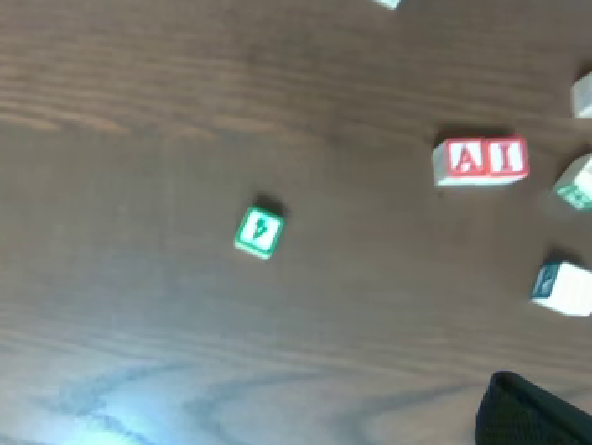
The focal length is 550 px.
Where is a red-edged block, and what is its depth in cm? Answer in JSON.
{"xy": [475, 162], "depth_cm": 40.8}
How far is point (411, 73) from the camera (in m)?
0.45
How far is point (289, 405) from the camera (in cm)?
41.4
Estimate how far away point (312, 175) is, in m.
0.44
